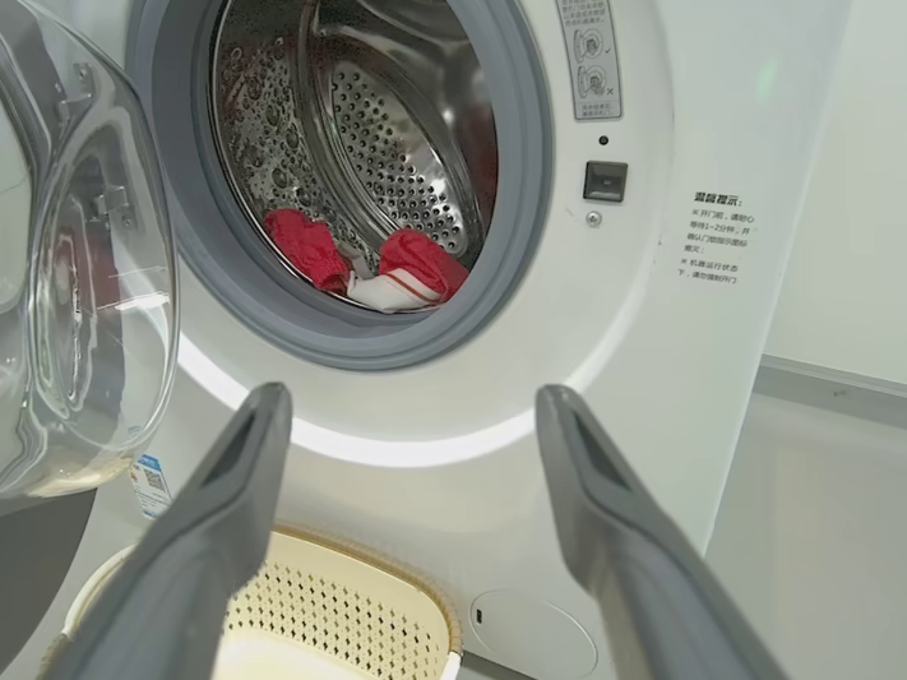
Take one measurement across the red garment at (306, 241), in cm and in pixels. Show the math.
Real size ≈ 9.3 cm
Endpoints: (275, 210), (347, 283)
Size in pixels = √((347 - 275)² + (283 - 210)²) = 103 px
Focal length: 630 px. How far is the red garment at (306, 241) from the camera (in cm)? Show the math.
Distance from the camera = focal length · real size / size in pixels = 630 · 9.3 / 103 = 56.9 cm
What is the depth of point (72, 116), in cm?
28.9
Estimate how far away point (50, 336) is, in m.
0.268
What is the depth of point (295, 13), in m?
0.686
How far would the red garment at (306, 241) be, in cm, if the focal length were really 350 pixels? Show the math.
Distance from the camera = focal length · real size / size in pixels = 350 · 9.3 / 103 = 31.6 cm
